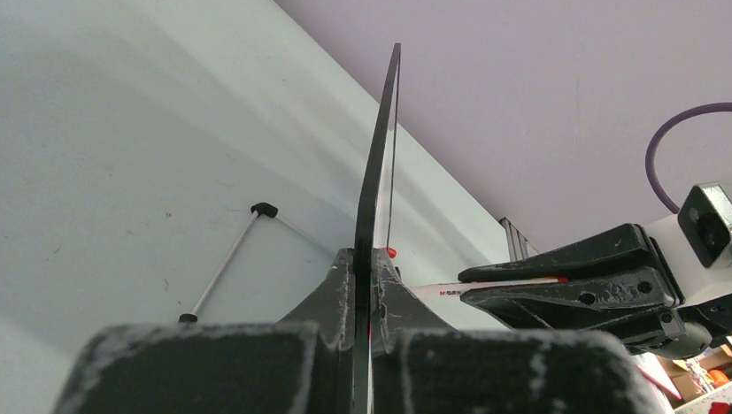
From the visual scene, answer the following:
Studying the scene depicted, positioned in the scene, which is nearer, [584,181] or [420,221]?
[420,221]

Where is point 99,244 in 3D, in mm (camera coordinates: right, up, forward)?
(-168, -24, 239)

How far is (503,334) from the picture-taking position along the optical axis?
0.034 m

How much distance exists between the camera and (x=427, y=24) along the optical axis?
74.5 centimetres

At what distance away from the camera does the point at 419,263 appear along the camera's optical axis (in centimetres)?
49.8

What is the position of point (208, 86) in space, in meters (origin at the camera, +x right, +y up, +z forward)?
(-0.175, 0.135, 0.425)

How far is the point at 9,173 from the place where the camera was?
0.753ft

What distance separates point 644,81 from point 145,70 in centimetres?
81.4

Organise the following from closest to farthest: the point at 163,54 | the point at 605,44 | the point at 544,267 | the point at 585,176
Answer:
1. the point at 544,267
2. the point at 163,54
3. the point at 605,44
4. the point at 585,176

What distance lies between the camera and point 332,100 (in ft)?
2.110

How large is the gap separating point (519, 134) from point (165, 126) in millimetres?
690

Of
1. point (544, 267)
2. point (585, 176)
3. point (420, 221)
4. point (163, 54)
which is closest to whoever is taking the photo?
point (544, 267)

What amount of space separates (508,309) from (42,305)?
28.5cm

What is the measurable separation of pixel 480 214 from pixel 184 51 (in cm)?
61.4

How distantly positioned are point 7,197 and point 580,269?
36.3 centimetres

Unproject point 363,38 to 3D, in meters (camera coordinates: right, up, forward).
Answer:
(-0.005, 0.347, 0.784)

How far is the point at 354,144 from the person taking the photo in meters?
0.590

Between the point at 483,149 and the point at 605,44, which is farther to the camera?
the point at 483,149

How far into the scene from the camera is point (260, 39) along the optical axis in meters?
0.602

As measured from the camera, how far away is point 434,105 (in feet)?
2.667

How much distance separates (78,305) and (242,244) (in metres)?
0.124

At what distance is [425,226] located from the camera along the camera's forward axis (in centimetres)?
58.5

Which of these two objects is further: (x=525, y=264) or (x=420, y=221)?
(x=420, y=221)
